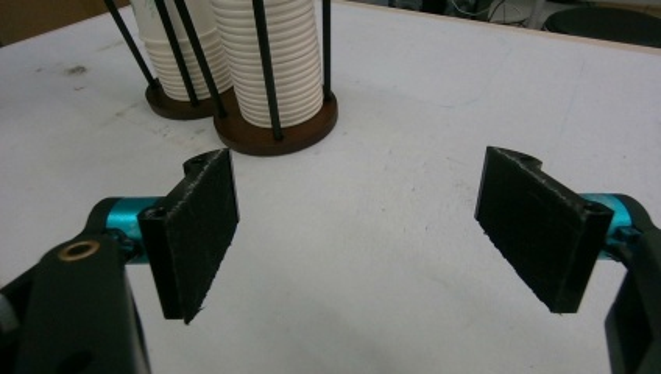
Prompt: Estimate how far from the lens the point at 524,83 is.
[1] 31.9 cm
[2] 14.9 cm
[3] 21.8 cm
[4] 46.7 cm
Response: 1

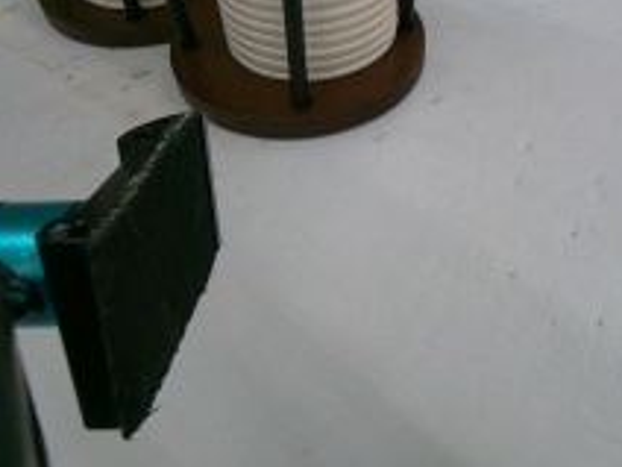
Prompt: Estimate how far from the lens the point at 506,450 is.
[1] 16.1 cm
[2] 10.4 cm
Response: 1

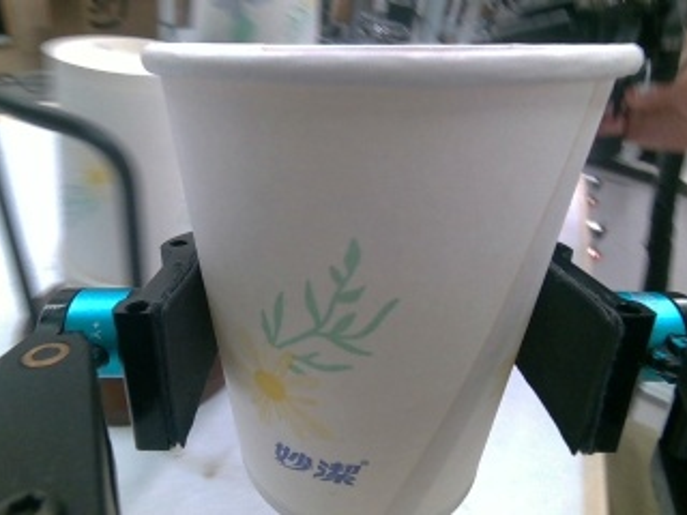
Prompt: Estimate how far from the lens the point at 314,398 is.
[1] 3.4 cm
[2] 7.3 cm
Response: 2

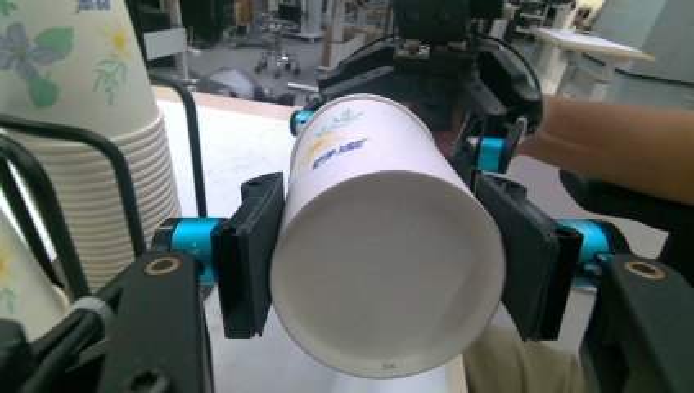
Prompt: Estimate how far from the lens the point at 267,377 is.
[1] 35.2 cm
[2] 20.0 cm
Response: 2

